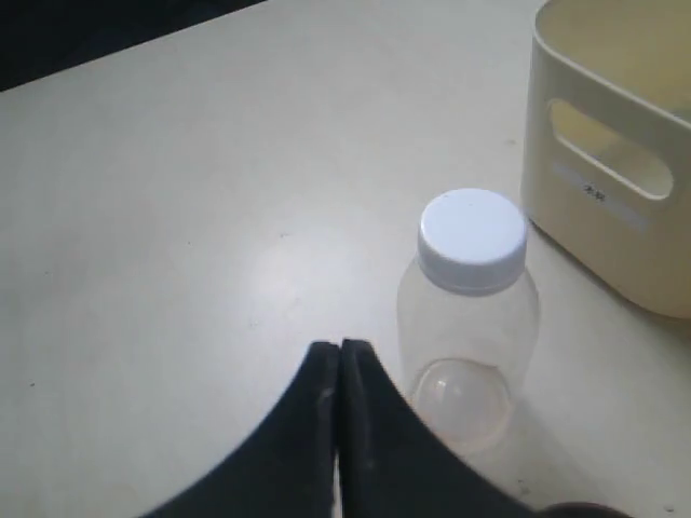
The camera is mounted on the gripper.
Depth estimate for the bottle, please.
20 centimetres
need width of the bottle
6 centimetres
